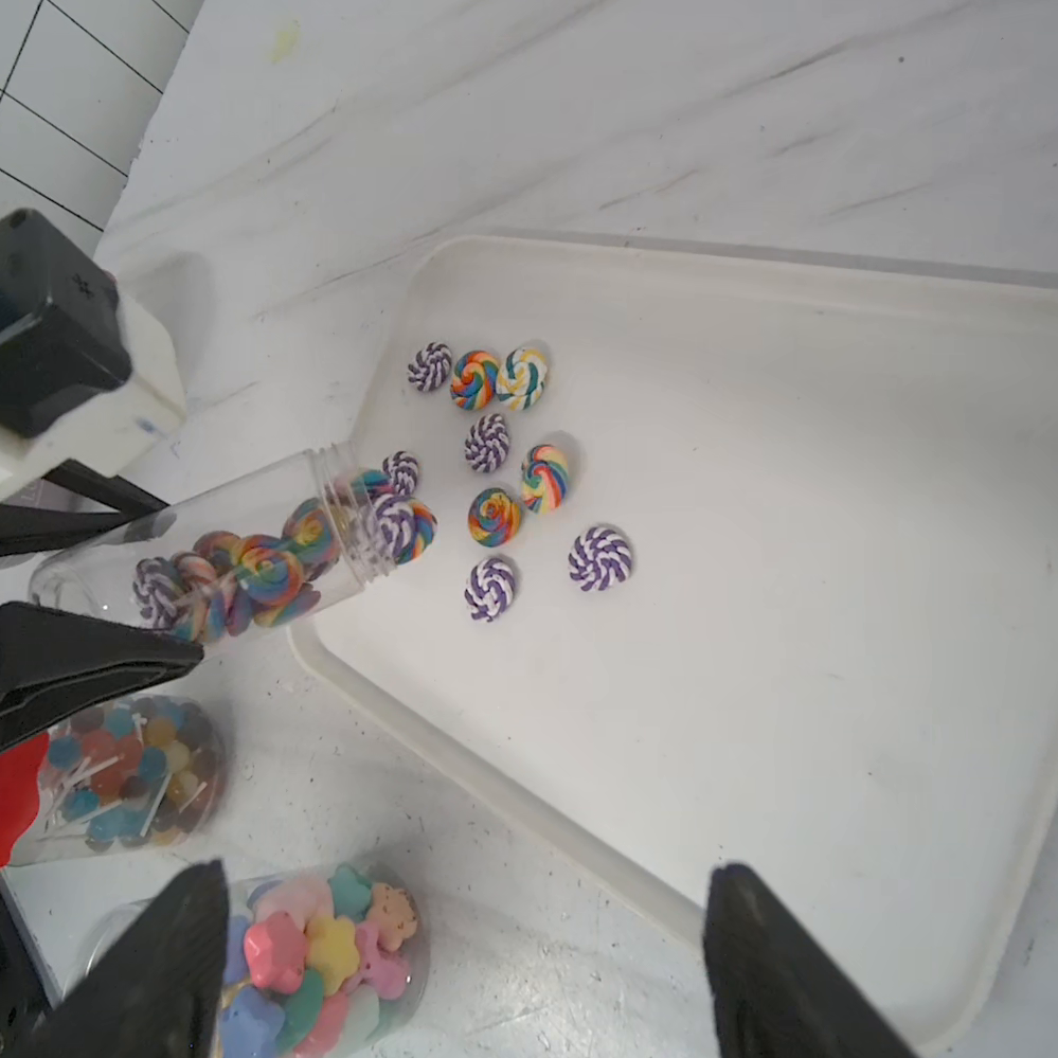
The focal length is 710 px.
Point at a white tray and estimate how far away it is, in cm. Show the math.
Location: (850, 634)
Edges: (611, 891), (828, 264)
Span in the image = √((828 − 611)² + (891 − 264)²) = 663 px
Real span ≈ 23.1 cm
Depth = focal length × real span / span in the image = 710 × 23.1 / 663 = 24.7 cm
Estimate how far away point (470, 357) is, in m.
0.350
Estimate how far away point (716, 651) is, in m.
0.258
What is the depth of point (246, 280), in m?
0.494
